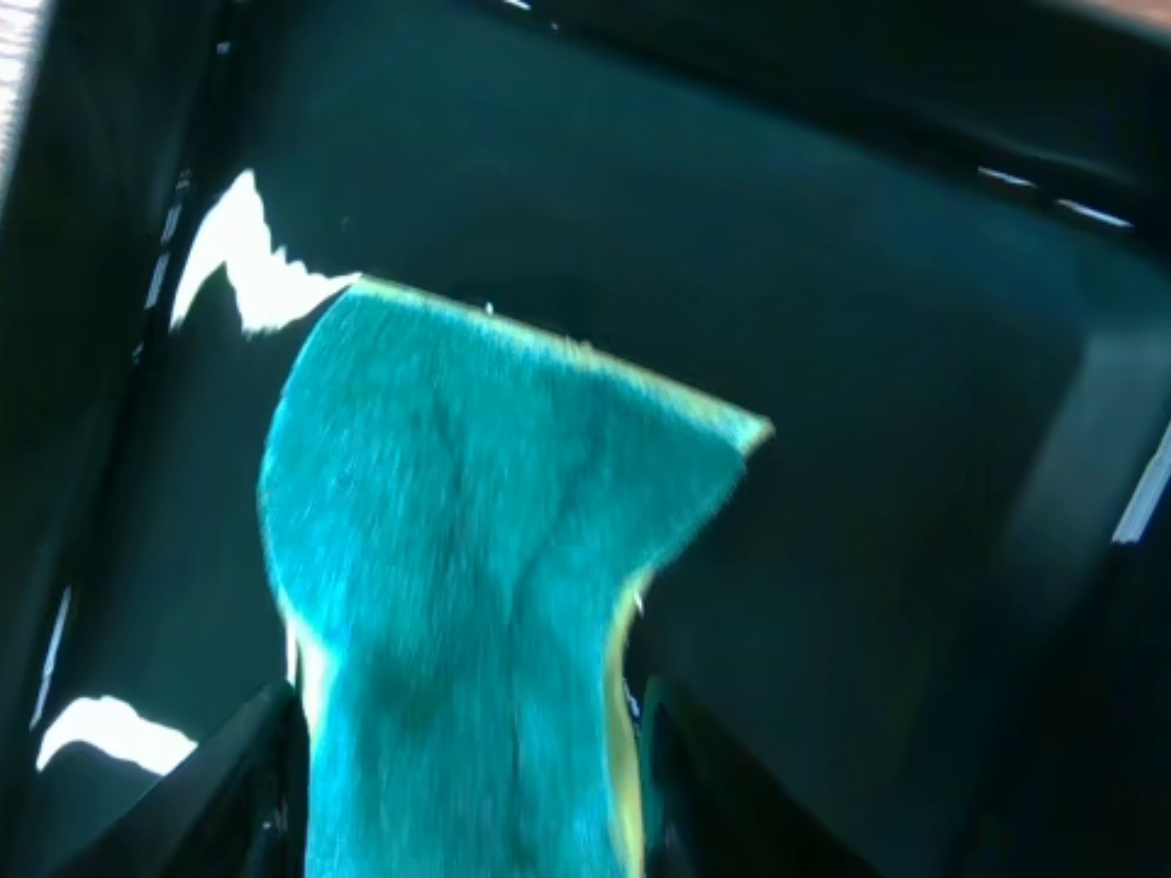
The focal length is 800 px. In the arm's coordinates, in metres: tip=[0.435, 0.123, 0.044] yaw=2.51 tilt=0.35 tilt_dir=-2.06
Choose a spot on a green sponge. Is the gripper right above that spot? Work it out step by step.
Green sponge: at (498, 471)
Where the gripper would land: (484, 590)
Error right in the image ≈ 0.004 m
Error up in the image ≈ 0.027 m
Image right, in the arm's axes = (cos(yaw), sin(yaw)) = (cos(2.51), sin(2.51)) = (-0.807, 0.590)
Image up, in the arm's axes = (-sin(yaw), cos(yaw)) = (-0.590, -0.807)
Move = error right · image right + error up · image up = 0.004 · (-0.807, 0.590) + 0.027 · (-0.590, -0.807) = (-0.019, -0.019) m
Goal = tip + move = (0.435, 0.123) + (-0.019, -0.019) = (0.416, 0.104) m
Length of the move = √((-0.019)² + (-0.019)²) = 0.027 m
Lined up (within 0.02 m)? 0.027 ≥ 0.02, so no
